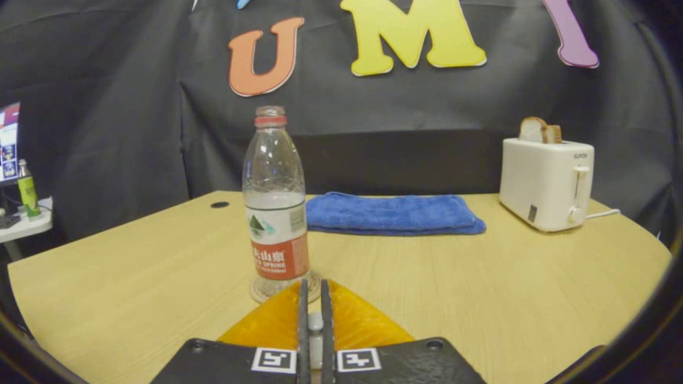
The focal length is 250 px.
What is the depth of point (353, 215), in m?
0.461
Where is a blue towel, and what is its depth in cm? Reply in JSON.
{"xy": [343, 213], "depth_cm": 48.0}
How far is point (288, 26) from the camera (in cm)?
70.2
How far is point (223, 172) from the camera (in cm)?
85.7
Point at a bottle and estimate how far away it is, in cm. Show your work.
Position in the image: (273, 186)
Edge pixels: (244, 205), (305, 200)
Size in the image = √((305 - 244)² + (205 - 200)²) = 61 px
Physical size ≈ 5.8 cm
Distance from the camera = focal length · physical size / size in the image = 250 · 5.8 / 61 = 23.8 cm
